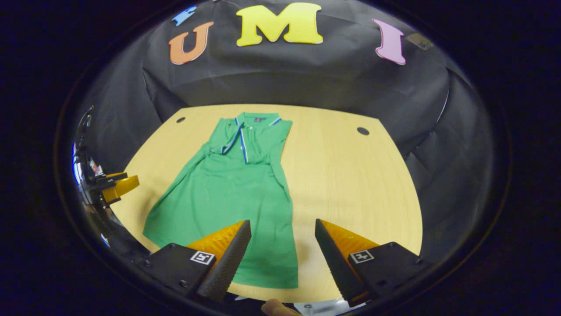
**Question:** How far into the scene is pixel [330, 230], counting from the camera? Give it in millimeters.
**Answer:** Roughly 113 millimeters

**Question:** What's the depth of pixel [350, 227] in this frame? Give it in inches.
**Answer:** Roughly 9.4 inches

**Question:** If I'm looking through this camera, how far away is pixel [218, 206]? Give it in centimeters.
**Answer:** Roughly 26.6 centimeters

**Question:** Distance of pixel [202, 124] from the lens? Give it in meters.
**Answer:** Roughly 0.504 meters

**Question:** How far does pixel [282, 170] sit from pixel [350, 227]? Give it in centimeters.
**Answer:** Roughly 21.8 centimeters

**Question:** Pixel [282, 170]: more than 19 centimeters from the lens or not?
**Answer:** Yes

